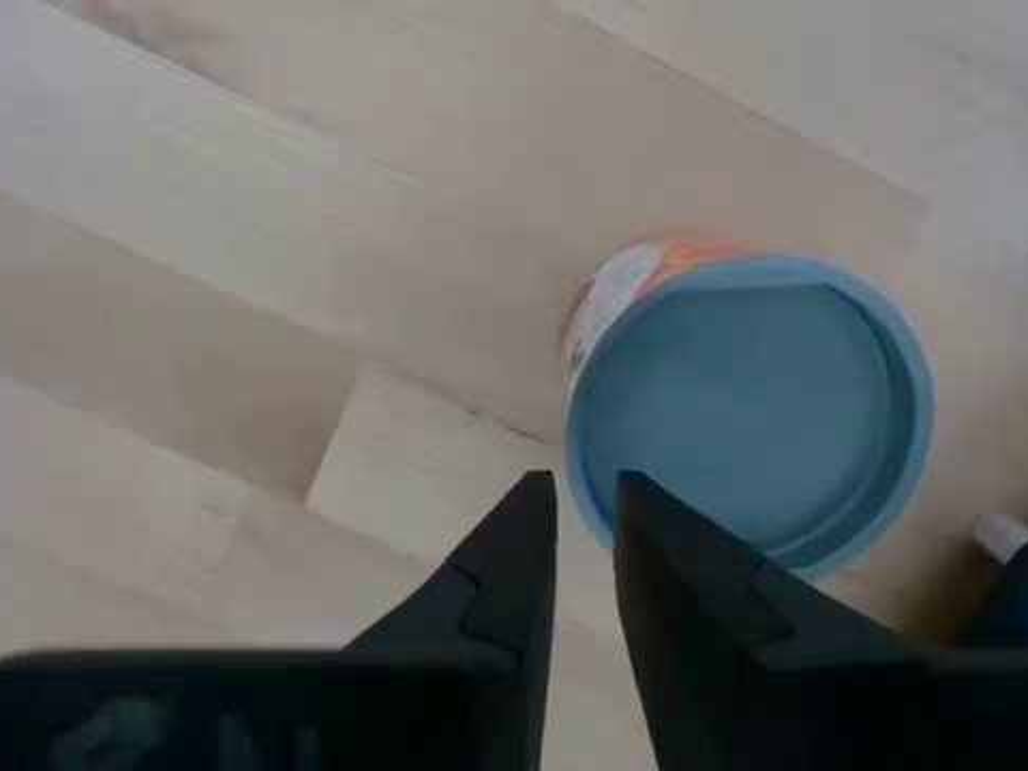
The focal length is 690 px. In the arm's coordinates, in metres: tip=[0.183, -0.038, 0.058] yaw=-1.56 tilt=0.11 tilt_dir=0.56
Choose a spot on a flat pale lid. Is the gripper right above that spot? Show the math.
Flat pale lid: pixel (748, 407)
Going straight down, the gripper lands at: (589, 459)
Error right in the image ≈ 0.028 m
Error up in the image ≈ 0.009 m
Image right, in the arm's axes = (cos(yaw), sin(yaw)) = (cos(-1.56), sin(-1.56)) = (0.011, -1.000)
Image up, in the arm's axes = (-sin(yaw), cos(yaw)) = (1.000, 0.011)
Move = error right × image right + error up × image up = 0.028 × (0.011, -1.000) + 0.009 × (1.000, 0.011) = (0.009, -0.028) m
New position = tip + move = (0.183, -0.038) + (0.009, -0.028) = (0.192, -0.066) m
Distance to move = √(0.009² + (-0.028)²) = 0.029 m
Lined up (within 0.02 m)? 0.029 ≥ 0.02, so no
